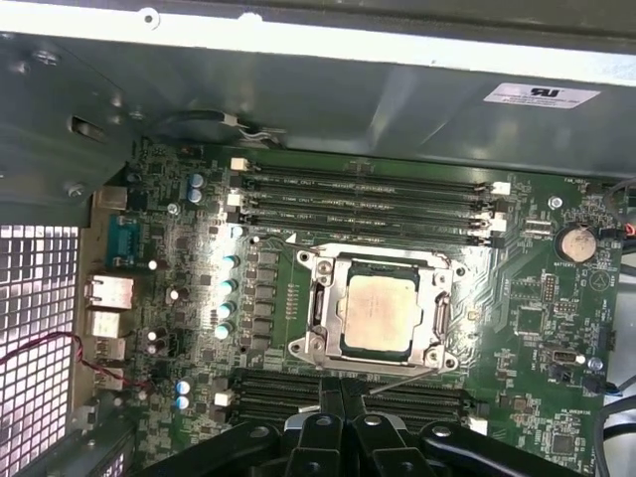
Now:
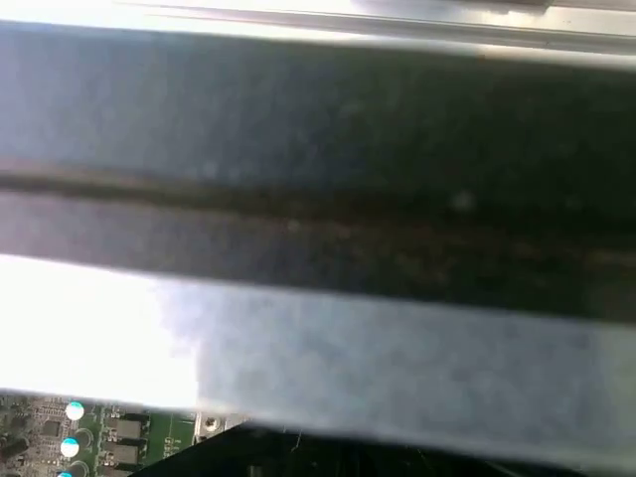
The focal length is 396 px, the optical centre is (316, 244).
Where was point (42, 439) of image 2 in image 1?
[198, 287]
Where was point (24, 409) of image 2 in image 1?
[184, 267]
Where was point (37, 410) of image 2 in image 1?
[194, 268]
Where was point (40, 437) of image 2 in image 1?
[197, 286]
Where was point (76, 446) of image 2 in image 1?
[229, 287]
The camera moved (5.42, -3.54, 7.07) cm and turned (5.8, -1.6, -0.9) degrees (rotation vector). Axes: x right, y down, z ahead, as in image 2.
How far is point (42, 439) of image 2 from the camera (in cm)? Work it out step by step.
In image 1: (198, 287)
Lens distortion: small
Corrected for the turn = (198, 287) rotated by (-5.8, 1.6, 0.9) degrees = (207, 326)
Disparity in x = 207 - 42 = 165 px
Pixels from centre = 207 - 316 = -109 px
Depth = (focal length · move right - pixels from centre · move ahead) / disparity = (396 · 5.42 - (-109) · 7.07) / 165 = (2146.32 - (-770.63)) / 165 = 2916.95 / 165 = 17.7 cm
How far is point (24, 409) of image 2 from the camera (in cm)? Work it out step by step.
In image 1: (184, 267)
Lens distortion: small
Corrected for the turn = (184, 267) rotated by (-5.8, 1.6, 0.9) degrees = (194, 305)
Disparity in x = 194 - 24 = 170 px
Pixels from centre = 194 - 316 = -122 px
Depth = (focal length · move right - pixels from centre · move ahead) / disparity = (396 · 5.42 - (-122) · 7.07) / 170 = (2146.32 - (-862.54)) / 170 = 3008.86 / 170 = 17.7 cm
